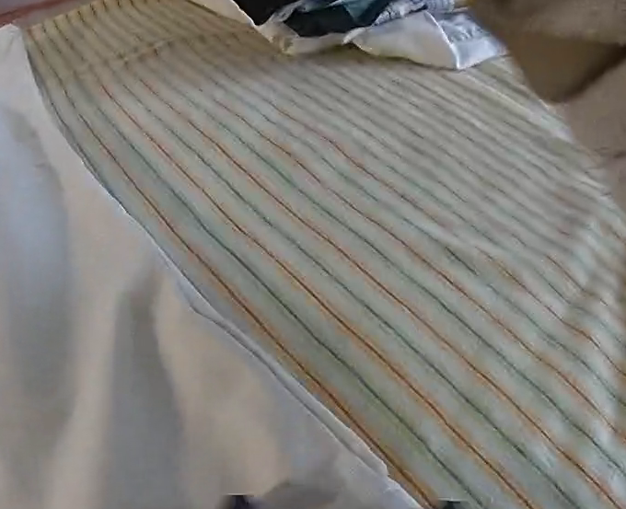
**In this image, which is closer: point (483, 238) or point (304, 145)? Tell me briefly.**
Out of point (483, 238) and point (304, 145), closest to the camera is point (483, 238).

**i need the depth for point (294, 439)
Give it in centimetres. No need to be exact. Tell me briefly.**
The z-distance from the camera to point (294, 439) is 13 centimetres.

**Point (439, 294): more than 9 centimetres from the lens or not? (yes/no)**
yes

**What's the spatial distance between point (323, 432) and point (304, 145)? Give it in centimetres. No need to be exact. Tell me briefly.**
In the real scene, point (323, 432) and point (304, 145) are separated by 13 centimetres, point to point.

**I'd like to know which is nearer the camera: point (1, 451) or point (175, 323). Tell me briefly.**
Weighing point (1, 451) against point (175, 323) for camera distance, the nearer is point (1, 451).

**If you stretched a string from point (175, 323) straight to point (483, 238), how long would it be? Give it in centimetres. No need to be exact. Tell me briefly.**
A string stretched from point (175, 323) to point (483, 238) would measure 10 centimetres.

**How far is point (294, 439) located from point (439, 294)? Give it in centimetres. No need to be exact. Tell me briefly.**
The real-world distance between point (294, 439) and point (439, 294) is approximately 7 centimetres.

